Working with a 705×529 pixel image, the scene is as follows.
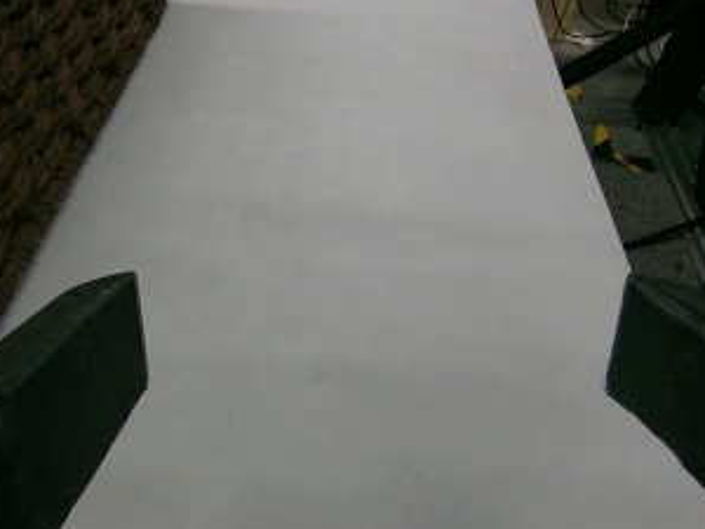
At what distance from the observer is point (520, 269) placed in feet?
0.621

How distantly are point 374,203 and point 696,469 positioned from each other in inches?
5.78

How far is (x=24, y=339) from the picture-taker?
0.065 metres

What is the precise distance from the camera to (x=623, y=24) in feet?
4.767

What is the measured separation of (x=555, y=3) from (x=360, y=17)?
4.610 ft

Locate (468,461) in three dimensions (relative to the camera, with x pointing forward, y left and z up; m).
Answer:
(0.146, -0.033, -0.056)

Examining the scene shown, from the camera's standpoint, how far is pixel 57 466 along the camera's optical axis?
64mm

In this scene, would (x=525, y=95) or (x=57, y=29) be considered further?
(x=525, y=95)

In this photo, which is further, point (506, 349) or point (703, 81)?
point (703, 81)

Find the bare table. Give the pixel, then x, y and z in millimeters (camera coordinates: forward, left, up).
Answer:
(351, 212), at (201, 1, 20)

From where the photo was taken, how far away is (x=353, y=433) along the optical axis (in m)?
0.149

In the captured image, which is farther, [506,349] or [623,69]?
[623,69]

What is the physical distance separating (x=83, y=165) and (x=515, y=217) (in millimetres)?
178

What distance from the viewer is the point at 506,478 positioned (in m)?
0.144

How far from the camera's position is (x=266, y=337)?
0.166 metres

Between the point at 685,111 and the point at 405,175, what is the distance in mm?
1299

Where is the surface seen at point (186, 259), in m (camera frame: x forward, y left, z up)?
(0.183, 0.060, 0.002)

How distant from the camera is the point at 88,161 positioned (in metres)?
0.210
